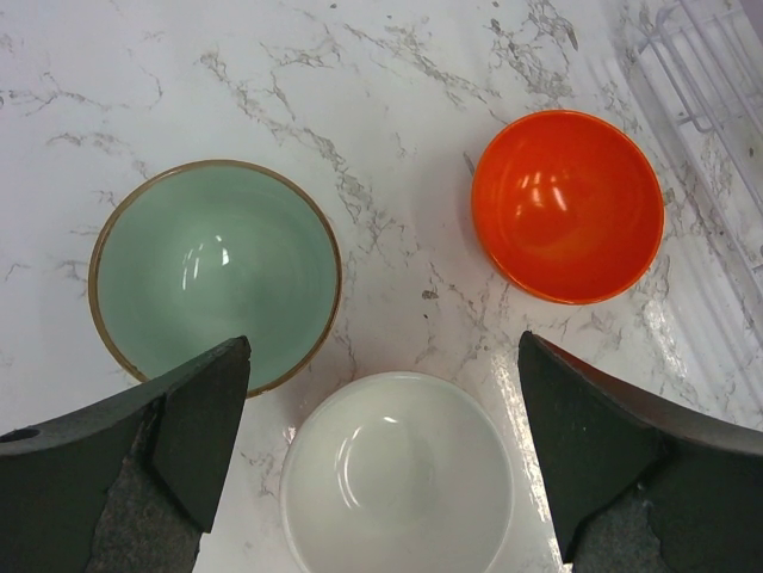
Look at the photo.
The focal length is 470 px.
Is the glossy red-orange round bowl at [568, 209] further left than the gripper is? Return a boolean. false
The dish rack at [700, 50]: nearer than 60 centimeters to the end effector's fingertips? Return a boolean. true
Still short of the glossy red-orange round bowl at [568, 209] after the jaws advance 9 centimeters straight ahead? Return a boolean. true
